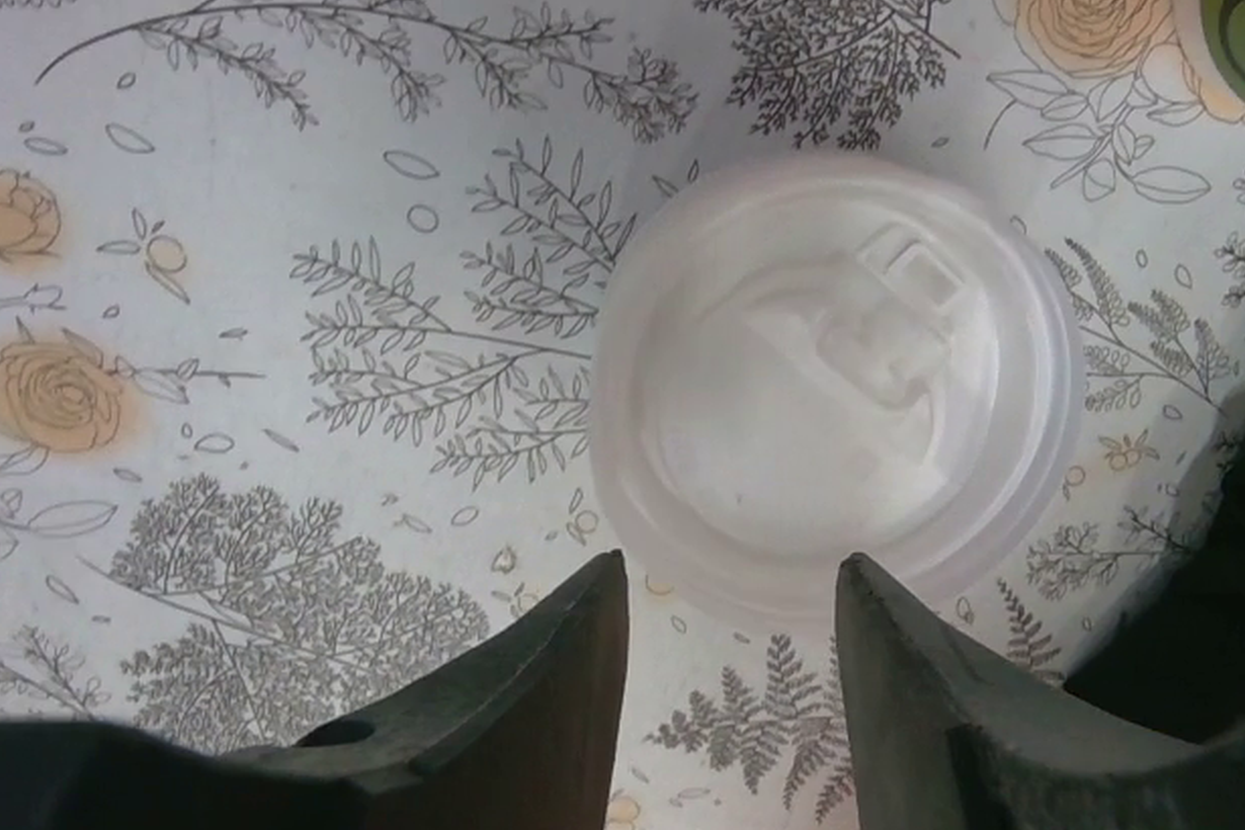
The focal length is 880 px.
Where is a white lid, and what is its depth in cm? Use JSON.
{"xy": [843, 377], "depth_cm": 17.3}
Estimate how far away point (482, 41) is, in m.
0.181
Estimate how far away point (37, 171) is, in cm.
17.9
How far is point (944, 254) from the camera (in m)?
0.162
